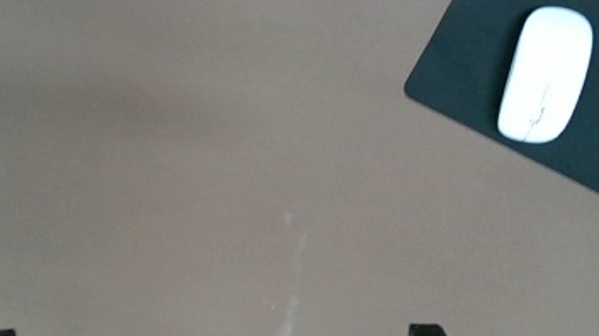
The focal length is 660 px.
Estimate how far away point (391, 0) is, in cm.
53.7
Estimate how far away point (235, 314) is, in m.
0.626
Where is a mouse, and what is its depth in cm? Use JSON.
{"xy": [548, 70], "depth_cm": 51.6}
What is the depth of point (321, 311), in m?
0.619
